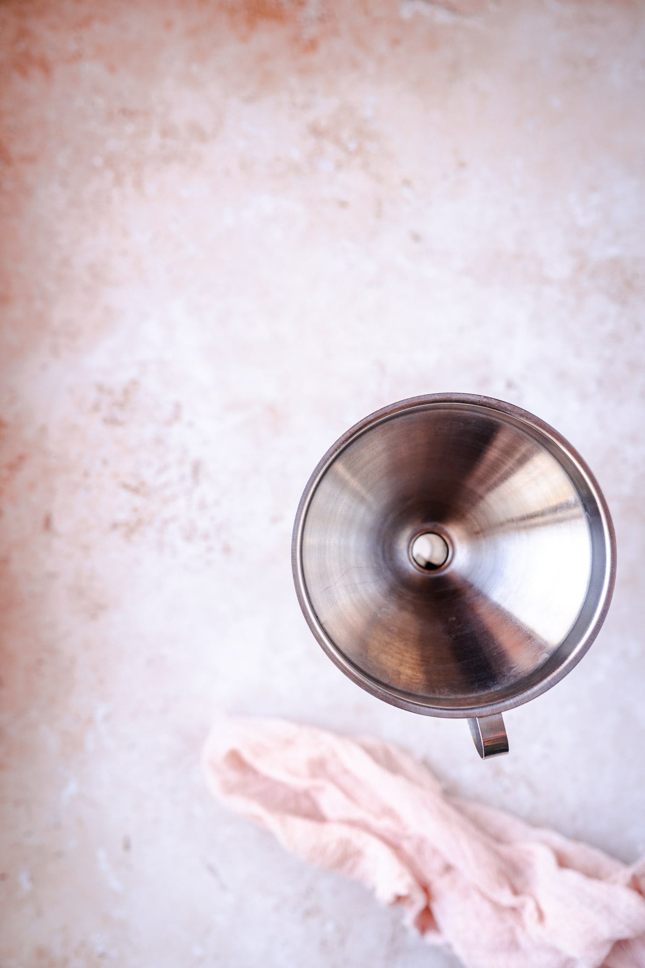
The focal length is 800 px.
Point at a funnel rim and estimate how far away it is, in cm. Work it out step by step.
Pixel: (570, 652)
Opposite edges: (428, 396), (491, 712)
Size in pixels = √((491 - 428)² + (712 - 396)²) = 322 px
Real size ≈ 12.2 cm
Depth = focal length × real size / size in pixels = 800 × 12.2 / 322 = 30.3 cm
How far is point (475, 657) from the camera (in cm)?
33.9
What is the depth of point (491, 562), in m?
0.359
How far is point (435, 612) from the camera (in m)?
0.360
